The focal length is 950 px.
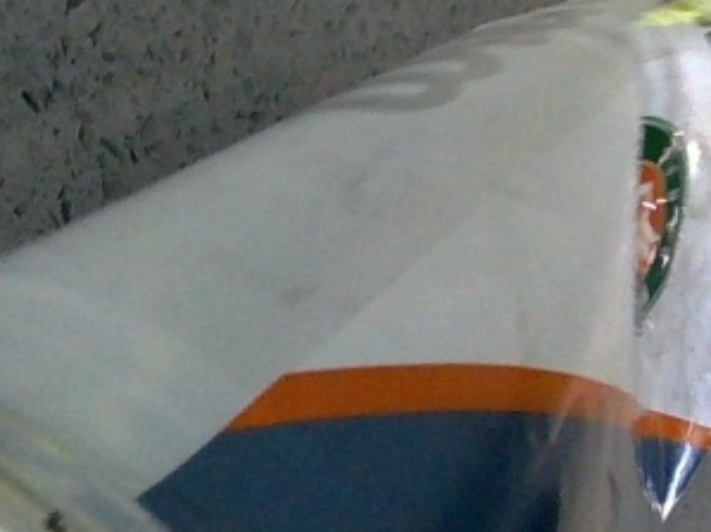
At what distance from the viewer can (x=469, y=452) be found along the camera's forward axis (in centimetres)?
7.7

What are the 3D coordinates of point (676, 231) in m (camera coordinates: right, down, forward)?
(0.045, -0.005, 0.130)

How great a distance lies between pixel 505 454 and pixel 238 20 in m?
0.088

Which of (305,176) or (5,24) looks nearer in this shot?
(305,176)

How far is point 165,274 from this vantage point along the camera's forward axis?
0.244 ft

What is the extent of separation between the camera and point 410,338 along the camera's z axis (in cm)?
7.9

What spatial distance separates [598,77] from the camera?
12.2cm

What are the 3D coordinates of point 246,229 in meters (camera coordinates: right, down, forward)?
(-0.009, -0.003, 0.082)

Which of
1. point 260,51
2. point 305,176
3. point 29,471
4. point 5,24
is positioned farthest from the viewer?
point 260,51

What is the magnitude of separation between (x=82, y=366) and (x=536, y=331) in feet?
0.139

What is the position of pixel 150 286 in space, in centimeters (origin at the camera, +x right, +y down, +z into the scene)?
(-1.5, 0.2, 7.3)

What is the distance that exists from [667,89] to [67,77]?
80mm

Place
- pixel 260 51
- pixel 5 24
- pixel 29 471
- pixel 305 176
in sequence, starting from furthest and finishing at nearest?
pixel 260 51 → pixel 5 24 → pixel 305 176 → pixel 29 471

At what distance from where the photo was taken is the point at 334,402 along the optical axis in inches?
2.80

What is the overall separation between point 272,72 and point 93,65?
32 mm

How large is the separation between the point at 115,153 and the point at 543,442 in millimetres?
71

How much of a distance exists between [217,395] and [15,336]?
0.014m

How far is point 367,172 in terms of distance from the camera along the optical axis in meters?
0.092

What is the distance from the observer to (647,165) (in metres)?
0.124

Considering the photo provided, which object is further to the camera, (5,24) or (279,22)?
(279,22)

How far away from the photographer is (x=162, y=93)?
0.436ft

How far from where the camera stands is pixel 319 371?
7.2cm
